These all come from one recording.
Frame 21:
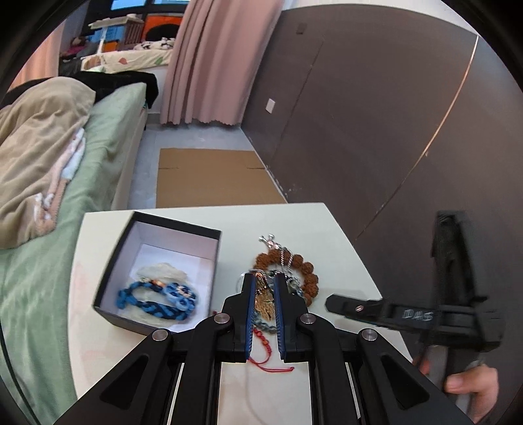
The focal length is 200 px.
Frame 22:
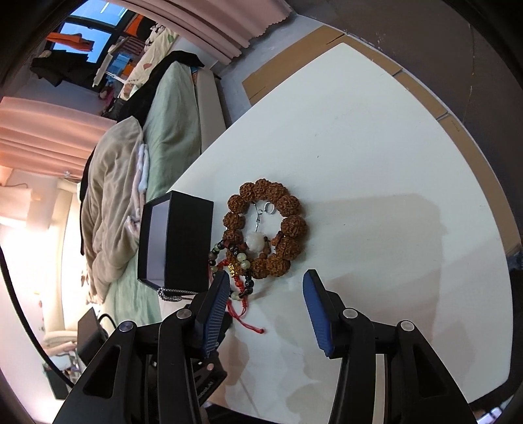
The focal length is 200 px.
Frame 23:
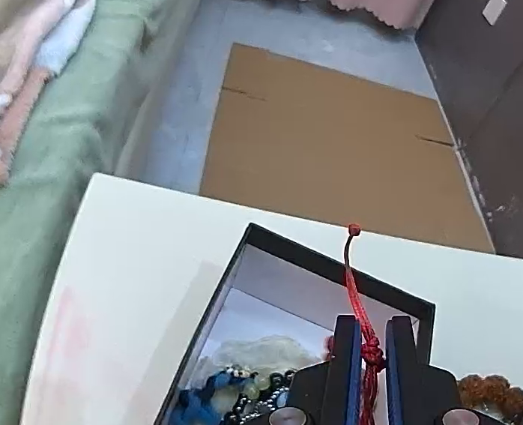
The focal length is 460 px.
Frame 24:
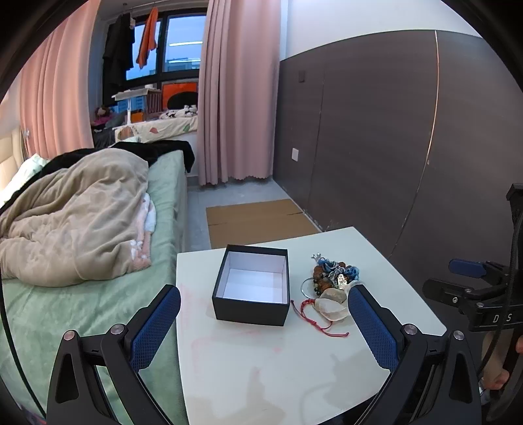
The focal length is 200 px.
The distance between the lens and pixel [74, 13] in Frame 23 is 398 mm.
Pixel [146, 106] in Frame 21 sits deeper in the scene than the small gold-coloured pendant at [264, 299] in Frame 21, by 730 mm.
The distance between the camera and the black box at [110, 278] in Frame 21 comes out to 145 mm.
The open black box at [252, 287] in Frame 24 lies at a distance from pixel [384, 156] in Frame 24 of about 750 mm.
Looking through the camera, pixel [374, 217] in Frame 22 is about 123 mm away.
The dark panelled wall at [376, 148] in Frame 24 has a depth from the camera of 725 mm.
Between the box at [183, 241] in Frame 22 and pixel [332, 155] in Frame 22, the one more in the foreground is pixel [332, 155] in Frame 22.
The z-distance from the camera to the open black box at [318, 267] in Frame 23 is 228 mm.
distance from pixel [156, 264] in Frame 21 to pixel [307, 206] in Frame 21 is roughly 281 mm
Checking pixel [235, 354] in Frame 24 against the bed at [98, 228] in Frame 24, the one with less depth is pixel [235, 354] in Frame 24.
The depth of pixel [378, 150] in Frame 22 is 125 mm.
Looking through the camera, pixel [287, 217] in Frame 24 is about 1381 mm away.
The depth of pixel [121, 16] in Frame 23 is 446 mm.
